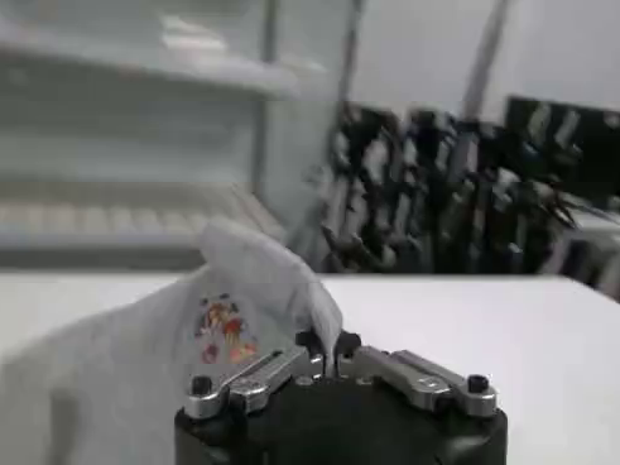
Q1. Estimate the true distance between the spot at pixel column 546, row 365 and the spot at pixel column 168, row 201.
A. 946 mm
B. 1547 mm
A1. A. 946 mm

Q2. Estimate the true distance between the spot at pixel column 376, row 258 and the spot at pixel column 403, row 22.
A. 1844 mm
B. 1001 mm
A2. B. 1001 mm

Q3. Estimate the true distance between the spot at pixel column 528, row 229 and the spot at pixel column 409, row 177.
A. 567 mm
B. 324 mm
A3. A. 567 mm

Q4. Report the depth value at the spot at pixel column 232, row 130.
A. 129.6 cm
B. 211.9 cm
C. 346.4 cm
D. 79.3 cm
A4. A. 129.6 cm

